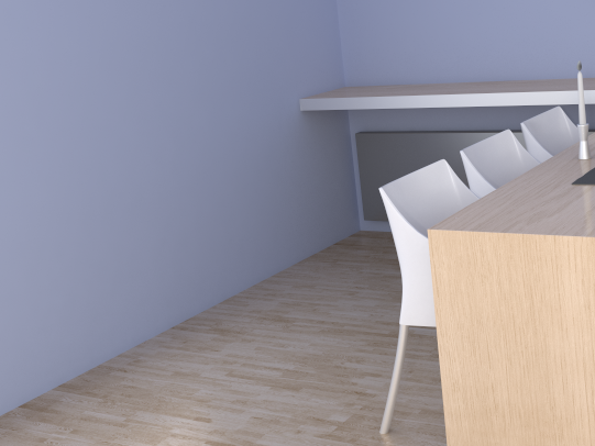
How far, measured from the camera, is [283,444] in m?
3.14

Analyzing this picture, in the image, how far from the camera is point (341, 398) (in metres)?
3.42

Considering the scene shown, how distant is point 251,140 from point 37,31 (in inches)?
53.0

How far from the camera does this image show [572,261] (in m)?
2.46

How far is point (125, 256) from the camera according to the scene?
13.6 ft

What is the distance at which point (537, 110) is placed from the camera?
4852 mm

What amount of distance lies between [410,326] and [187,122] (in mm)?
1358

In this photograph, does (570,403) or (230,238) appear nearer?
(570,403)

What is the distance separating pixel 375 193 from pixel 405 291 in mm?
2507

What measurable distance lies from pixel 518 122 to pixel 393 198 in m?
2.09

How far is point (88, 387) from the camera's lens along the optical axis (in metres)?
3.83

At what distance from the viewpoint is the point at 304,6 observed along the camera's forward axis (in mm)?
5103

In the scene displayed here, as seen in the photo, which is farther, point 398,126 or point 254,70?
point 398,126

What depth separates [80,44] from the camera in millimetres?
3882

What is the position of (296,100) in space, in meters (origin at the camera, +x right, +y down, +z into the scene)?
(-0.01, -0.64, 5.08)

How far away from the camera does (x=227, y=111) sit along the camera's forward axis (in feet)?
15.2

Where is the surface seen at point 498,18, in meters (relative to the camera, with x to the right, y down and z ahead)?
(1.02, -1.04, 4.84)

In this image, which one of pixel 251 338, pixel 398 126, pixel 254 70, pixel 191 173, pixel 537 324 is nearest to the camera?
pixel 537 324

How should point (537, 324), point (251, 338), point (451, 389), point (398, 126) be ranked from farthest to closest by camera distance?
point (398, 126) → point (251, 338) → point (451, 389) → point (537, 324)

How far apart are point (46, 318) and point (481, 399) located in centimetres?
183

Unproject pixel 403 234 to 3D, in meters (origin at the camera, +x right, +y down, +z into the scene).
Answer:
(0.32, 0.03, 2.92)

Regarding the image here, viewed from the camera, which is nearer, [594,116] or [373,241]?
[594,116]

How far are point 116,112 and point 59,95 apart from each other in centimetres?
30
